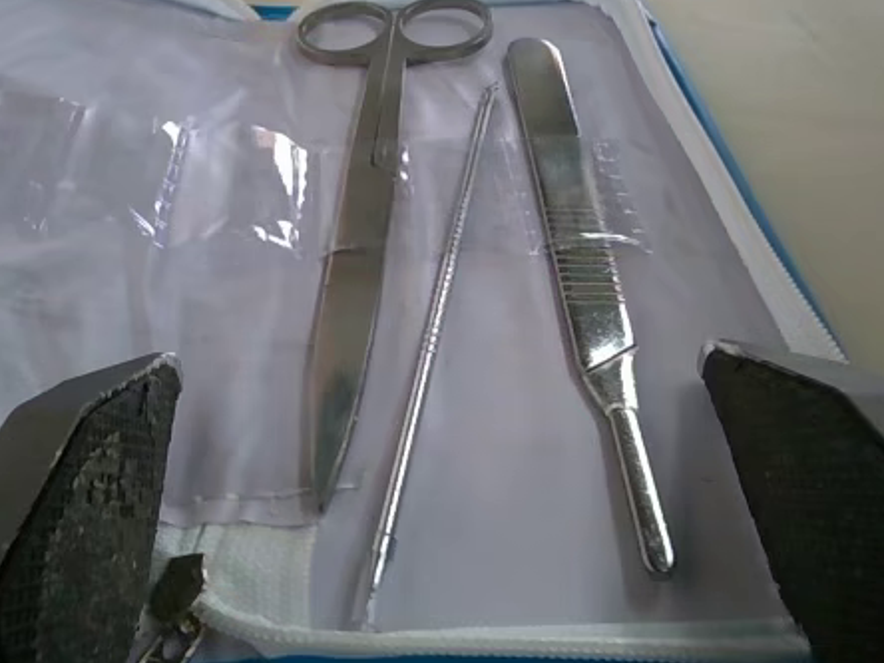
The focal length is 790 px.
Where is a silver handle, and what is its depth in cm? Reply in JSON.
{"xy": [638, 476], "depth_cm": 9.4}
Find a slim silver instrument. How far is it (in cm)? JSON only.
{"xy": [586, 267], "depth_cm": 11.9}
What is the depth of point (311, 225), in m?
0.128
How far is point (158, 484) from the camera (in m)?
0.092
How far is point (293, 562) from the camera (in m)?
0.089
